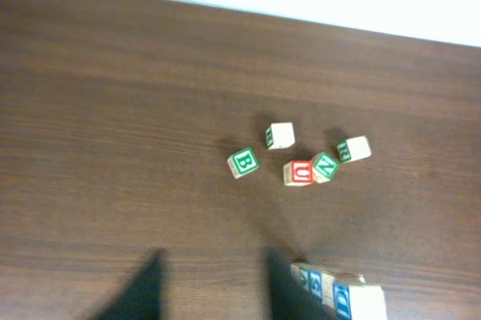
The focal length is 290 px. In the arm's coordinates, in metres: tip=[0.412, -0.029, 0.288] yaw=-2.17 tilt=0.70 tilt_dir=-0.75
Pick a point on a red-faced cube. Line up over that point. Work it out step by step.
Red-faced cube: at (298, 177)
Going straight down, the gripper lands at: (188, 237)
Gap right in the image: about 0.144 m
Gap up in the image: about 0.079 m
Image right, in the arm's axes = (cos(yaw), sin(yaw)) = (cos(-2.17), sin(-2.17)) = (-0.564, -0.826)
Image up, in the arm's axes = (-sin(yaw), cos(yaw)) = (0.826, -0.564)
Move = gap right * image right + gap up * image up = 0.144 * (-0.564, -0.826) + 0.079 * (0.826, -0.564) = (-0.016, -0.163) m
Goal = tip + move = (0.412, -0.029) + (-0.016, -0.163) = (0.396, -0.192) m
Length of the move = sqrt((-0.016)^2 + (-0.163)^2) = 0.164 m
Lined up before the move (within 0.02 m)? 0.164 >= 0.02, so no
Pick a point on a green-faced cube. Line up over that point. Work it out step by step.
Green-faced cube: at (243, 163)
Going straight down, the gripper lands at: (188, 237)
Gap right in the image: about 0.069 m
Gap up in the image: about 0.097 m
Image right, in the arm's axes = (cos(yaw), sin(yaw)) = (cos(-2.17), sin(-2.17)) = (-0.564, -0.826)
Image up, in the arm's axes = (-sin(yaw), cos(yaw)) = (0.826, -0.564)
Move = gap right * image right + gap up * image up = 0.069 * (-0.564, -0.826) + 0.097 * (0.826, -0.564) = (0.041, -0.112) m
Goal = tip + move = (0.412, -0.029) + (0.041, -0.112) = (0.453, -0.141) m
Length of the move = sqrt(0.041^2 + (-0.112)^2) = 0.119 m
Lined up before the move (within 0.02 m)? 0.119 >= 0.02, so no
